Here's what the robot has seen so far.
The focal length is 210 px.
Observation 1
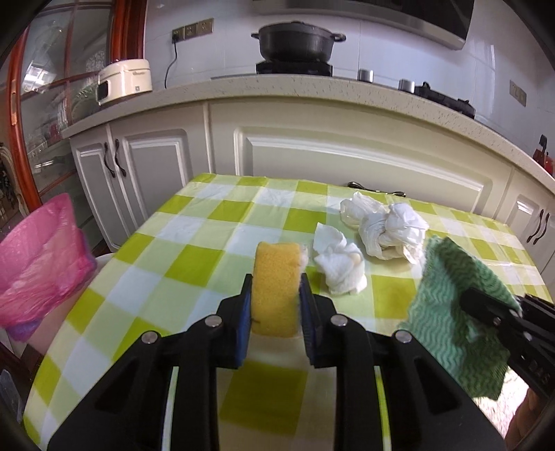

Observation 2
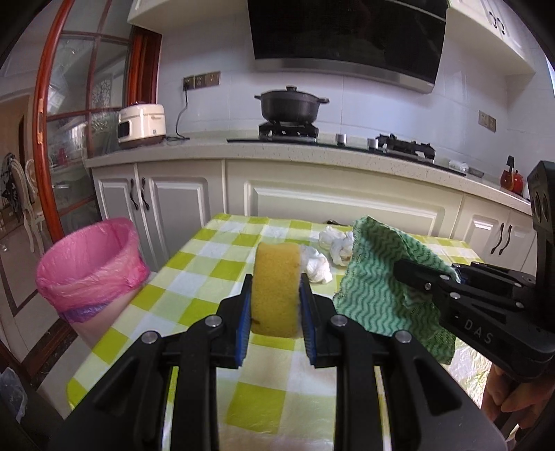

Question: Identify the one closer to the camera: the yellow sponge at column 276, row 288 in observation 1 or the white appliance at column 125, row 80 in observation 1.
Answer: the yellow sponge

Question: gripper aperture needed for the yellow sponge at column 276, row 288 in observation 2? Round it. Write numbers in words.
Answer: one inch

